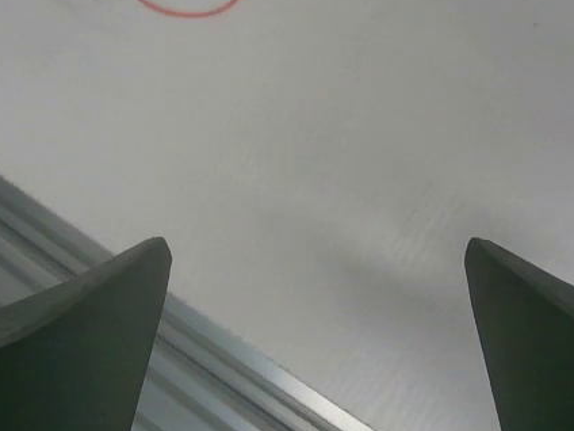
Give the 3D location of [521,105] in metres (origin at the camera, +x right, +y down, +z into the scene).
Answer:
(0.139, -0.065, 0.302)

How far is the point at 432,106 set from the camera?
31.8 cm

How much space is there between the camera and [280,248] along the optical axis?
13.47 inches

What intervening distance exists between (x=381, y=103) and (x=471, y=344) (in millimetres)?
155

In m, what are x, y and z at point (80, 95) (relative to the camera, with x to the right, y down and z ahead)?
(-0.154, -0.090, 0.400)

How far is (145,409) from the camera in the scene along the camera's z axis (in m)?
0.364

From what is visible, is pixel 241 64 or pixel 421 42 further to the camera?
pixel 241 64

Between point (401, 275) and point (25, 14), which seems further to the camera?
point (25, 14)

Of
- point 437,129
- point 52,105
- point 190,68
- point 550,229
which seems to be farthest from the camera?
point 52,105

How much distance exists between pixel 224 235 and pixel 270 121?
0.268 ft

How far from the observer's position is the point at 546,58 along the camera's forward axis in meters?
0.299

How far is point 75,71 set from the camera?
0.403 m

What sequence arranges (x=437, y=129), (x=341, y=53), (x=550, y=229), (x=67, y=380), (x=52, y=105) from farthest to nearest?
(x=52, y=105) > (x=341, y=53) > (x=437, y=129) > (x=550, y=229) > (x=67, y=380)

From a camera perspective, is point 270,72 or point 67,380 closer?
point 67,380

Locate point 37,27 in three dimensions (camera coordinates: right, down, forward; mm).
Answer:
(-195, -147, 417)

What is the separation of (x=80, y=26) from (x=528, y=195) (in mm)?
343

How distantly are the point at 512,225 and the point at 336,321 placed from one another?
0.120 meters

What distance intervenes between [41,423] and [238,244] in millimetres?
265

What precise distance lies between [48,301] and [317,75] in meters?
0.273

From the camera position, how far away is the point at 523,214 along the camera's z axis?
29.7cm

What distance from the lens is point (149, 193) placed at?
1.231ft

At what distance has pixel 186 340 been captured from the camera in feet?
1.180

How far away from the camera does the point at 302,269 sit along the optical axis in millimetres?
337
